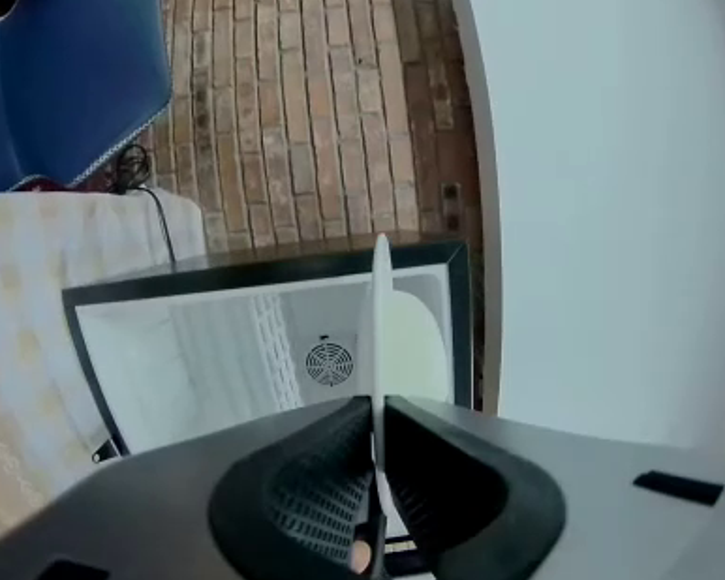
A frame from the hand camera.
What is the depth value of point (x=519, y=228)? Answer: 51.9 centimetres.
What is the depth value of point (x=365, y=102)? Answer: 56.9 centimetres.
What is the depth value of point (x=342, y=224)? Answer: 64.3 centimetres.
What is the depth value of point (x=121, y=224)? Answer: 37.8 centimetres.
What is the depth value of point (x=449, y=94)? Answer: 56.5 centimetres.
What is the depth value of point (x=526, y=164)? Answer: 48.4 centimetres.
